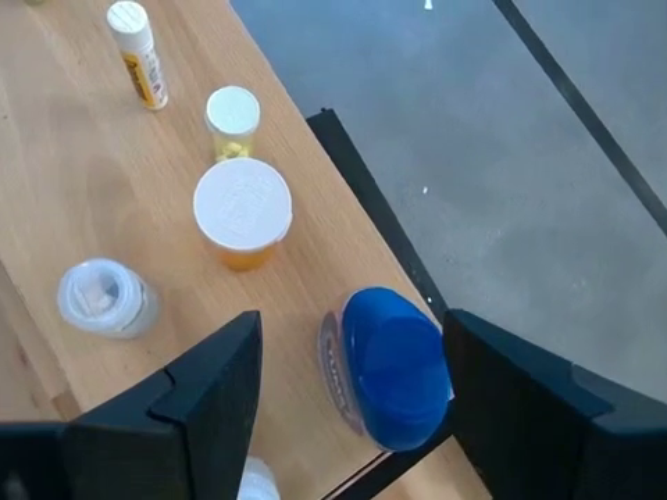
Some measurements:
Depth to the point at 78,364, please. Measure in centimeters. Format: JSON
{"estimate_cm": 23.5}
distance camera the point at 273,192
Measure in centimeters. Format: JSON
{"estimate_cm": 21.2}
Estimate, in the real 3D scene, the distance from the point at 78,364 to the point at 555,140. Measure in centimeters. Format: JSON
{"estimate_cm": 168.2}
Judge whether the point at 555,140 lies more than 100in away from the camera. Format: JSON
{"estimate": false}
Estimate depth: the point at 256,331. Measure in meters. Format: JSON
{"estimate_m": 0.094}
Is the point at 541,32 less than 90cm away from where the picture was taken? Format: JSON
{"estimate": false}
